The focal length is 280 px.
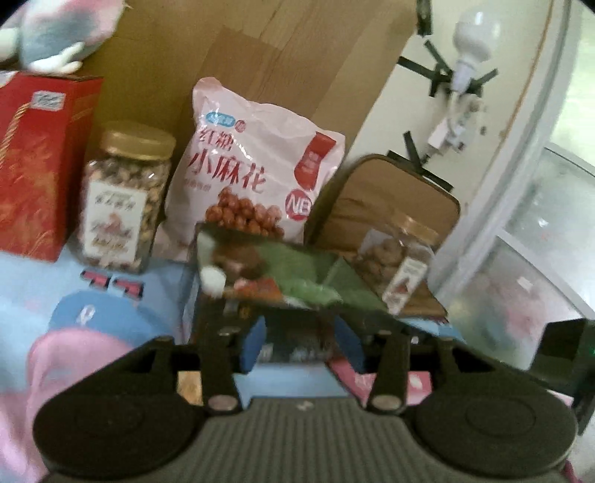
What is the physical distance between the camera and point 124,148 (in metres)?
0.207

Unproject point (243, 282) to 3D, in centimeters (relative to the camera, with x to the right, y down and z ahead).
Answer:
(-5.0, 2.2, 22.3)

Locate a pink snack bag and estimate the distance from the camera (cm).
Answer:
[253, 159], 31.6 cm

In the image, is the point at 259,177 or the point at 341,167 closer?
the point at 259,177

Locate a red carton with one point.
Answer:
[37,163]

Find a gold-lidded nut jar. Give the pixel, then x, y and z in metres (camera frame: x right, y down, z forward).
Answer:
[123, 196], at (-0.176, -0.057, 0.223)

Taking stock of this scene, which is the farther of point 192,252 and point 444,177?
point 444,177

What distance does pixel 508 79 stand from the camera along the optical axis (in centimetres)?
44.0

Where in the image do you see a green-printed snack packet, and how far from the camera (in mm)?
[282, 268], 275 mm

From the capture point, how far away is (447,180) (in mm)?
549

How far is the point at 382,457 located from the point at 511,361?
0.679m

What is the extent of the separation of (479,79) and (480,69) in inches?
1.04

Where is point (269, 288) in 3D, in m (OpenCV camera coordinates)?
(-0.030, 0.028, 0.231)

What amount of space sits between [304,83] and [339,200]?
0.206 meters

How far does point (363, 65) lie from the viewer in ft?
1.133

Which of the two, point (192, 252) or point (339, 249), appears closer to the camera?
point (192, 252)

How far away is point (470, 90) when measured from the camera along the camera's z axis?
378mm

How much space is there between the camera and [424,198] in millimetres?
526

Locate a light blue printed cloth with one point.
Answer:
(29, 282)

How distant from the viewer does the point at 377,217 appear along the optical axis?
0.500m

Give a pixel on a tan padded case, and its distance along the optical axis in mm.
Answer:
(394, 196), 493 mm

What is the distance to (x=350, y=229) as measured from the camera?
49.6 cm

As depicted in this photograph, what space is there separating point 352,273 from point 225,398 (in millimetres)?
295
